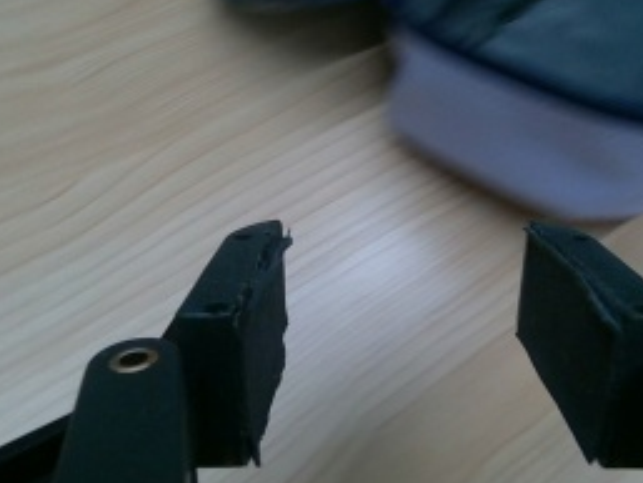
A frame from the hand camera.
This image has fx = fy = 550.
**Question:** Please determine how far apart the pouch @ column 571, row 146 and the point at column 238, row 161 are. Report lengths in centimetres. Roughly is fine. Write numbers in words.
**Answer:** ten centimetres

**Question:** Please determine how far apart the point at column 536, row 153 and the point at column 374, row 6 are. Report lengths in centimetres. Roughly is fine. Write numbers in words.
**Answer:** twelve centimetres

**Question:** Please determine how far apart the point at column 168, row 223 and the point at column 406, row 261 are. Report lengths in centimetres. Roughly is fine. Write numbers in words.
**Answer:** seven centimetres

